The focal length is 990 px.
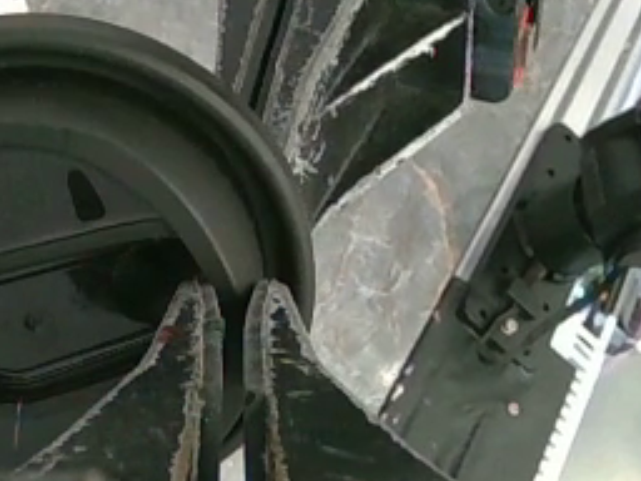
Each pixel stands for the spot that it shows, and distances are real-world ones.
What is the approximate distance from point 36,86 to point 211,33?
0.512 meters

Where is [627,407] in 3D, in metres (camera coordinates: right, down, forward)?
(0.215, 0.116, 0.719)

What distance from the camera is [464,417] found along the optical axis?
25.37 inches

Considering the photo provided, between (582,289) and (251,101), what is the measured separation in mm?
581

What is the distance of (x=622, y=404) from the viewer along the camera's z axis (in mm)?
717

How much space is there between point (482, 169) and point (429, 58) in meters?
0.515

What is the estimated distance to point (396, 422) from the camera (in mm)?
617

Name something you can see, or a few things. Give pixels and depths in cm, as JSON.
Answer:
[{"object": "black lid", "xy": [33, 294], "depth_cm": 15.1}]

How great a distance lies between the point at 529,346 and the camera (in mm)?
682

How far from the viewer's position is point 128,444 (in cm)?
8.6

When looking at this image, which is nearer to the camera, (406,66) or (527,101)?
(406,66)

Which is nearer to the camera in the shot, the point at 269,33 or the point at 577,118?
the point at 269,33

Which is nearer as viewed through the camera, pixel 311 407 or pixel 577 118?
pixel 311 407

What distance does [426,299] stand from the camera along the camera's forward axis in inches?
26.02

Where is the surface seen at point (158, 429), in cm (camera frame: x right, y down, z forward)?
(-1.5, 1.7, 8.9)

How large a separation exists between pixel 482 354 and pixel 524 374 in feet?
0.118

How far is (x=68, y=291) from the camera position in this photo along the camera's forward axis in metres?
0.151

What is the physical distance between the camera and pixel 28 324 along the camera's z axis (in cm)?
15.4
